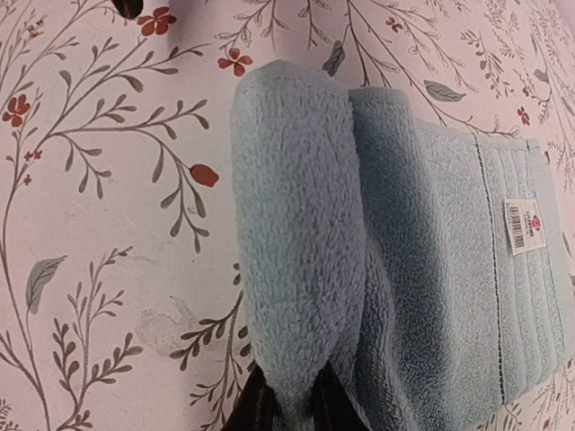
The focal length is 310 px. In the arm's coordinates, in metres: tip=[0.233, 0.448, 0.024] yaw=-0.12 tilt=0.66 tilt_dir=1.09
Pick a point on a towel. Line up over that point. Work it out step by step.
Towel: at (392, 298)
Going straight down, the gripper lands at: (293, 369)
Error right in the image ≈ 0.039 m
Error up in the image ≈ 0.022 m
Image right, in the arm's axes = (cos(yaw), sin(yaw)) = (cos(-0.12), sin(-0.12)) = (0.993, -0.120)
Image up, in the arm's axes = (-sin(yaw), cos(yaw)) = (0.120, 0.993)
Move = error right × image right + error up × image up = 0.039 × (0.993, -0.120) + 0.022 × (0.120, 0.993) = (0.041, 0.017) m
Target = tip + move = (0.233, 0.448) + (0.041, 0.017) = (0.274, 0.465) m
Length of the move = √(0.041² + 0.017²) = 0.044 m
Lined up before moving (within 0.02 m)? 0.044 ≥ 0.02, so no
